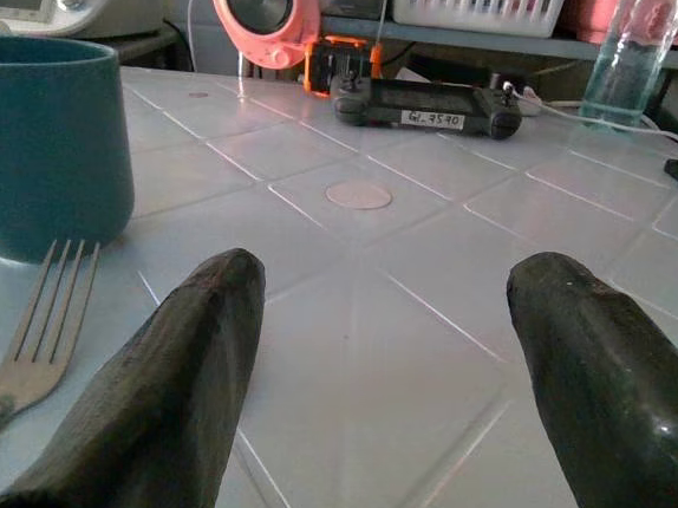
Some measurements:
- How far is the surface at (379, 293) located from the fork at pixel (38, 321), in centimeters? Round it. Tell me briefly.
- Roughly 13cm.
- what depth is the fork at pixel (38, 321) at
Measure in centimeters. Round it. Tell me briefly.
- 18cm, roughly.
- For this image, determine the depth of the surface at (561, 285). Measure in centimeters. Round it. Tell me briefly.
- Approximately 8cm.
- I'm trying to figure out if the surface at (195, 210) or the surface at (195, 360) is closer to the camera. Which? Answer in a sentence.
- The surface at (195, 360) is the nearer one.
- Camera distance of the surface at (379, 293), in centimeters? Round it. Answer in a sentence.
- The camera is 21cm from the surface at (379, 293).
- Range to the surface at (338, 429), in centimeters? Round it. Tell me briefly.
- Roughly 15cm from the viewpoint.
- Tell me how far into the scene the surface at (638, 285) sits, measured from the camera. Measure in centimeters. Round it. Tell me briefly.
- Approximately 24cm.
